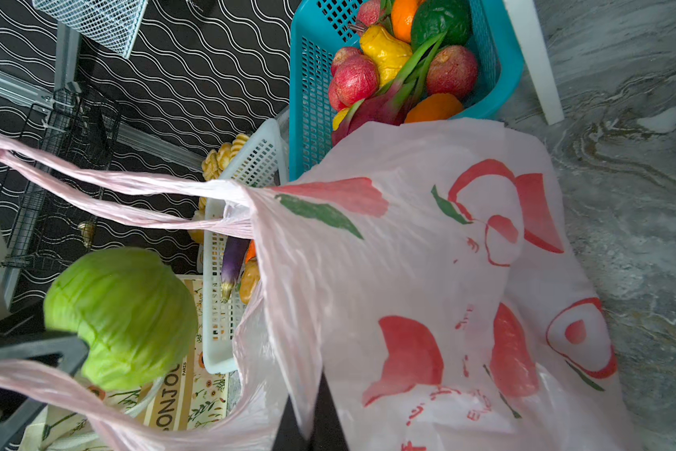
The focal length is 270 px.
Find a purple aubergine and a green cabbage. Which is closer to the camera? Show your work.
Purple aubergine: at (236, 253), depth ≈ 53.1 cm
Green cabbage: at (119, 300), depth ≈ 17.5 cm
Comparison: 17.5 < 53.1
Closer to the camera: green cabbage
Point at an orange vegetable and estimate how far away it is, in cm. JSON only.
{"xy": [441, 105], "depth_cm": 27.7}
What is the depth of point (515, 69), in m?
0.193
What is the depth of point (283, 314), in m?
0.092
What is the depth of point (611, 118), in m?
0.227
